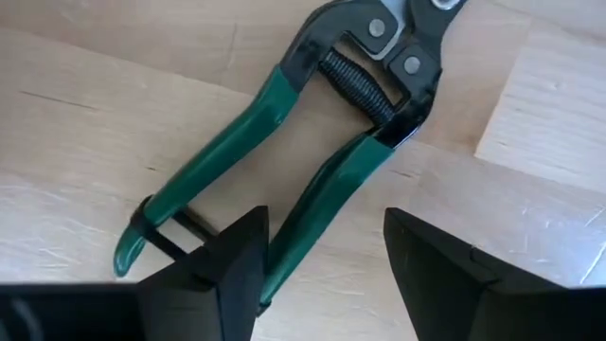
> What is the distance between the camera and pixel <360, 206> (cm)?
11.3
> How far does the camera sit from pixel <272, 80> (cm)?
9.3
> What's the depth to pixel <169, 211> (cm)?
10.2
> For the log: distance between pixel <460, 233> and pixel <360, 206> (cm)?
4.1
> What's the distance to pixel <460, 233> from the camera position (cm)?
11.7
